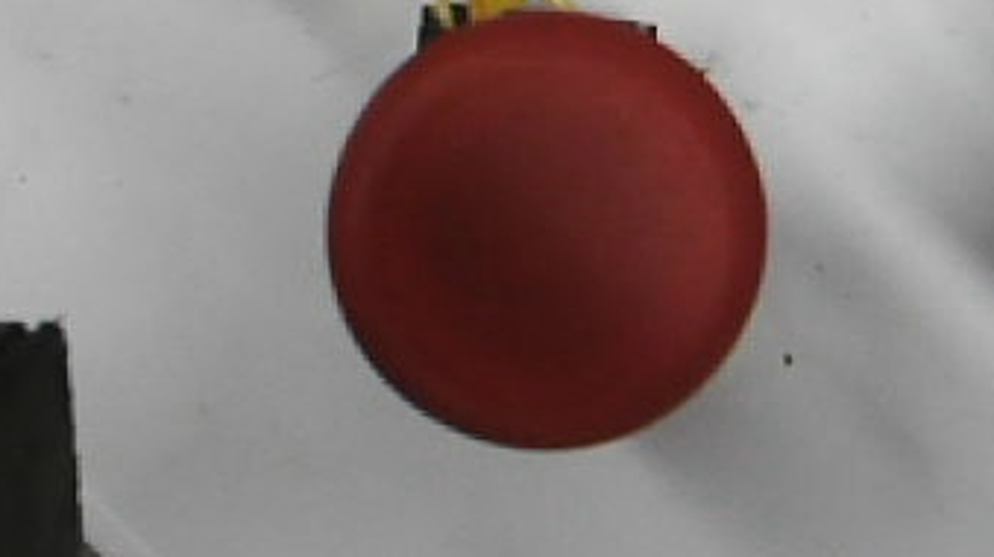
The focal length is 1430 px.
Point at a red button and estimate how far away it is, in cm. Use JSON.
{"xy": [549, 209], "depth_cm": 12.3}
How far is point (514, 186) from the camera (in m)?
0.122
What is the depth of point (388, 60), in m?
0.196
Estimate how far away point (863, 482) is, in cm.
20.1
